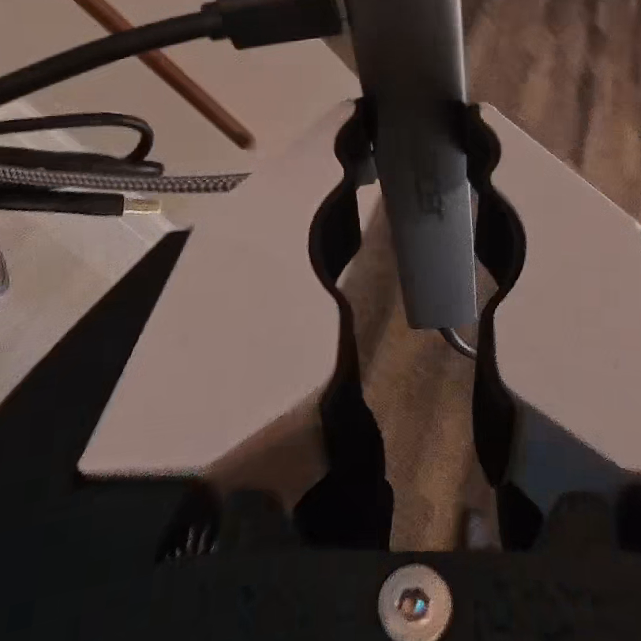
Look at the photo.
1. For this image, determine the depth of the spot at (69,385). A rough figure will do.
8 centimetres
2. Work out how far the slim grey hub @ (405,63) is from the camera's viewpoint. A rough figure will do.
12 centimetres
3. How far into the scene is the spot at (588,264), counting from the camera? A rough figure will do.
8 centimetres
4. Give me the range from the camera to the spot at (95,140). A rough figure will do.
49 centimetres
5. Roughly how far is the spot at (588,264) from the slim grey hub @ (405,63) in the actual scene? A rough figure will do.
6 centimetres
6. camera to the spot at (566,470) distance pls
A rough figure will do.
7 centimetres
